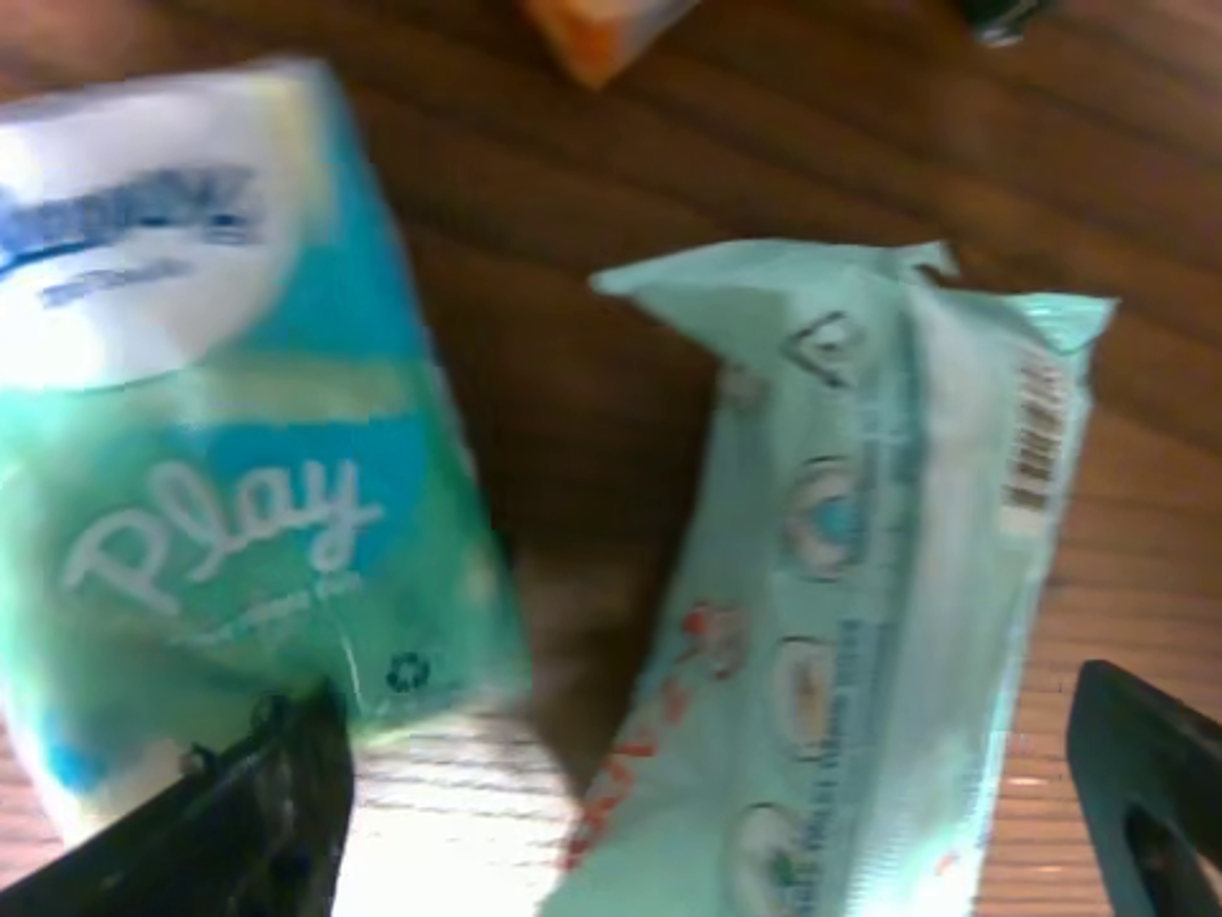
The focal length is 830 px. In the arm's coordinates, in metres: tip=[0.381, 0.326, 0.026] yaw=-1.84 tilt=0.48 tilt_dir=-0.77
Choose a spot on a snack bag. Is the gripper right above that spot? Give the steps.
Snack bag: at (176, 485)
Going straight down, the gripper lands at: (674, 739)
Error right in the image ≈ -0.052 m
Error up in the image ≈ 0.031 m
Image right, in the arm's axes = (cos(yaw), sin(yaw)) = (cos(-1.84), sin(-1.84)) = (-0.266, -0.964)
Image up, in the arm's axes = (-sin(yaw), cos(yaw)) = (0.964, -0.266)
Move = error right × image right + error up × image up = -0.052 × (-0.266, -0.964) + 0.031 × (0.964, -0.266) = (0.044, 0.042) m
Goal = tip + move = (0.381, 0.326) + (0.044, 0.042) = (0.425, 0.368) m
Distance to move = √(0.044² + 0.042²) = 0.061 m
Lined up (within 0.02 m)? 0.061 ≥ 0.02, so no
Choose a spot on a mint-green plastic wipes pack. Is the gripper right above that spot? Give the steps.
Mint-green plastic wipes pack: at (787, 801)
Going straight down, the gripper lands at: (674, 739)
Error right in the image ≈ 0.008 m
Error up in the image ≈ -0.001 m
Image right, in the arm's axes = (cos(yaw), sin(yaw)) = (cos(-1.84), sin(-1.84)) = (-0.266, -0.964)
Image up, in the arm's axes = (-sin(yaw), cos(yaw)) = (0.964, -0.266)
Move = error right × image right + error up × image up = 0.008 × (-0.266, -0.964) + (-0.001) × (0.964, -0.266) = (-0.003, -0.007) m
Goal = tip + move = (0.381, 0.326) + (-0.003, -0.007) = (0.378, 0.319) m
Distance to move = √((-0.003)² + (-0.007)²) = 0.008 m
Lined up (within 0.02 m)? 0.008 < 0.02, so yes
